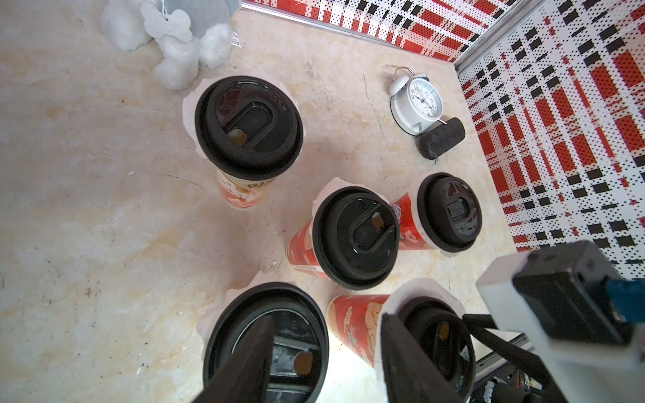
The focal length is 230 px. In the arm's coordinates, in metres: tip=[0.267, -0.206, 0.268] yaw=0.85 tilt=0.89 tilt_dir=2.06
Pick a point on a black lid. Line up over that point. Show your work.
Black lid: at (247, 116)
Spot straight below the gripper: (284, 310)
Gap right in the image ≈ -0.041 m
Gap up in the image ≈ 0.137 m
Image right, in the arm's axes = (cos(yaw), sin(yaw)) = (cos(0.85), sin(0.85)) = (0.660, 0.751)
Image up, in the arm's axes = (-sin(yaw), cos(yaw)) = (-0.751, 0.660)
Move = gap right · image right + gap up · image up = -0.041 · (0.660, 0.751) + 0.137 · (-0.751, 0.660) = (-0.130, 0.060) m
Target = tip + move = (0.267, -0.206) + (-0.130, 0.060) = (0.137, -0.146) m
Length of the move = √((-0.130)² + 0.060²) = 0.143 m
Lined up before the move (within 0.02 m)? 0.143 ≥ 0.02, so no
